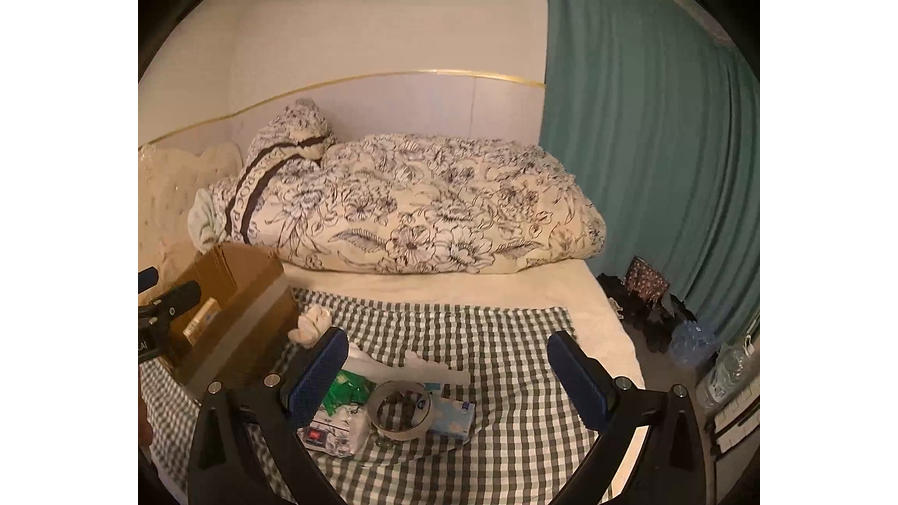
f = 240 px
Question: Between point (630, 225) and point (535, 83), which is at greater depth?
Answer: Point (630, 225)

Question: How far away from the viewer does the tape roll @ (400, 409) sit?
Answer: 11.0 inches

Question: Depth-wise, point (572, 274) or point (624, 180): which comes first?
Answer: Point (572, 274)

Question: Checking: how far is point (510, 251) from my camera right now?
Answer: 20.7 inches

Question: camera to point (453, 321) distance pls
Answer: 15.7 inches

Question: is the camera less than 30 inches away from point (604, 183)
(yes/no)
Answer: No

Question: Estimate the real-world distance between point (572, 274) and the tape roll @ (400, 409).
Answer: 19.7 inches

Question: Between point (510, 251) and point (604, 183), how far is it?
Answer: 39.8 inches

